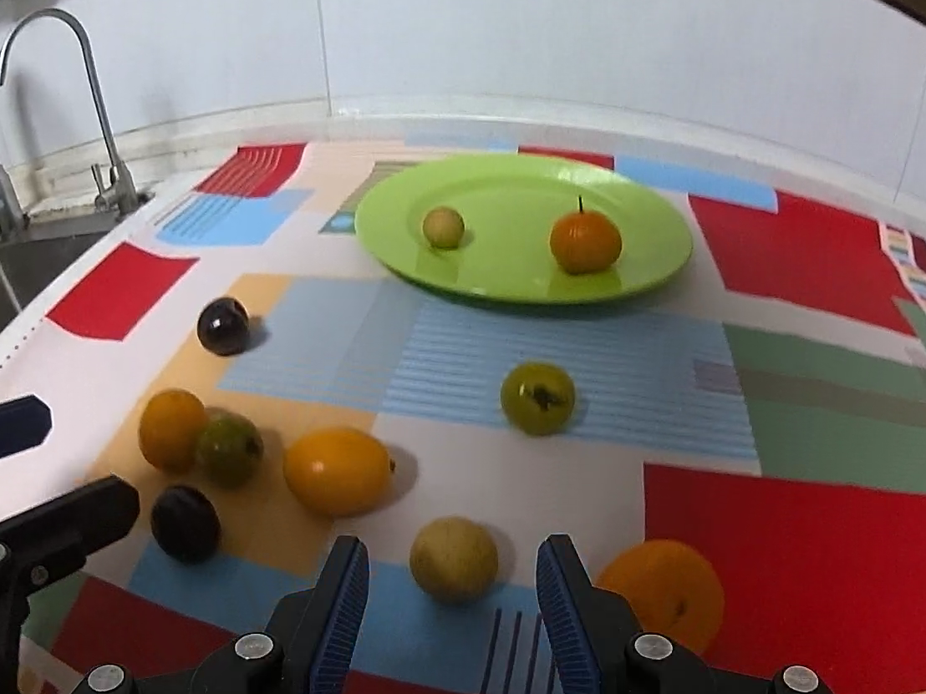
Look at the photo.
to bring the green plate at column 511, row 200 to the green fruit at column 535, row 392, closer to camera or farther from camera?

Closer.

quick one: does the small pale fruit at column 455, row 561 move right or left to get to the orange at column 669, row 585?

Right.

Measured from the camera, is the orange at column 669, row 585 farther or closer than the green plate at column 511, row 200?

Closer.

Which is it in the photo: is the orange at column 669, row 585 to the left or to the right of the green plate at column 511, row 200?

Right.

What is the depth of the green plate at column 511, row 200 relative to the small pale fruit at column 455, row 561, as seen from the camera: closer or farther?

Farther.

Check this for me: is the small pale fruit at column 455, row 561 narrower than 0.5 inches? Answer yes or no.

No.

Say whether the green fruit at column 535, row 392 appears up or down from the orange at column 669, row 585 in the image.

Up.

